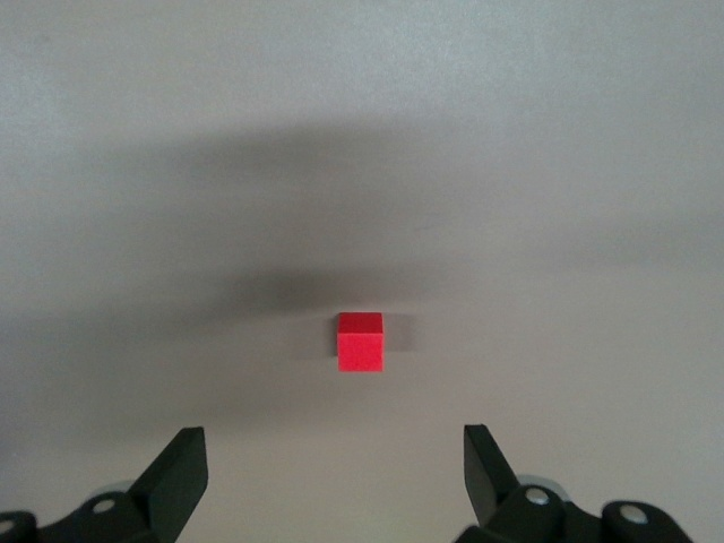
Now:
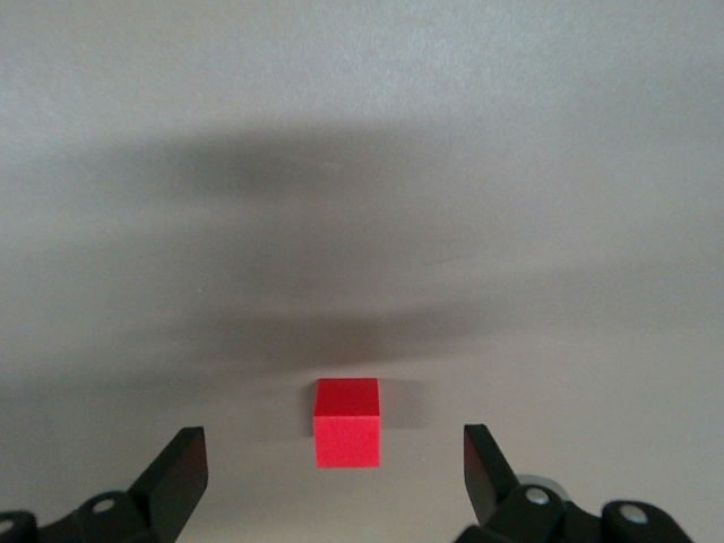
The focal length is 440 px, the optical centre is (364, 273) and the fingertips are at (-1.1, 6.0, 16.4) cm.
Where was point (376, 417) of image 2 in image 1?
[380, 334]
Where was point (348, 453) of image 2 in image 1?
[361, 360]
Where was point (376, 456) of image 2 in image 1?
[380, 363]
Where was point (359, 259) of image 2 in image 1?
[368, 226]
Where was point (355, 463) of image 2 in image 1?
[365, 368]
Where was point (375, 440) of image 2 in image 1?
[379, 351]
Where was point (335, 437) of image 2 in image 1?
[351, 348]
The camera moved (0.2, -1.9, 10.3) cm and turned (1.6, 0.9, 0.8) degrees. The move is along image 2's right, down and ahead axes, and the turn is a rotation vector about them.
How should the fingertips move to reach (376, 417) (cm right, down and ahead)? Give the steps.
Match in image 1: (380, 334)
Lens distortion: small
Without the rotation = (380, 334) rotated by (-1.6, -0.9, -0.8) degrees = (374, 346)
Parallax in y = 346 − 417 = -71 px
Pixels from centre = 346 − 273 = 73 px
Depth = (focal length × move down − pixels from centre × move ahead) / parallax = (440 × (-1.9) − 73 × 10.3) / (-71) = (-836 − 751.9) / (-71) = -1587.9 / (-71) = 22.4 cm
Right of the camera = (x − centre x) × depth / focal length = (376 − 364) × 22.4 / 440 = 0.6 cm
Down from the camera = (y − centre y) × depth / focal length = (417 − 273) × 22.4 / 440 = 7.3 cm
Offset = (right, down, depth) − fingertips = (0.6, 7.3, 22.4) − (-1.1, 6.0, 16.4) = (1.7, 1.3, 6.0) cm
Would the fingertips close on that exact spot? no
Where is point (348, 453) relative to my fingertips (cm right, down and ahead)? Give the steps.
Match in image 1: (361, 360)
Lens distortion: small
Without the rotation = (361, 360) rotated by (-1.6, -0.9, -0.8) degrees = (355, 373)
Parallax in y = 373 − 453 = -80 px
Pixels from centre = 373 − 273 = 100 px
Depth = (focal length × move down − pixels from centre × move ahead) / parallax = (440 × (-1.9) − 100 × 10.3) / (-80) = (-836 − 1030) / (-80) = -1866 / (-80) = 23.3 cm
Right of the camera = (x − centre x) × depth / focal length = (348 − 364) × 23.3 / 440 = -0.8 cm
Down from the camera = (y − centre y) × depth / focal length = (453 − 273) × 23.3 / 440 = 9.5 cm
Offset = (right, down, depth) − fingertips = (-0.8, 9.5, 23.3) − (-1.1, 6.0, 16.4) = (0.3, 3.5, 6.9) cm
Would the fingertips close on that exact spot? no
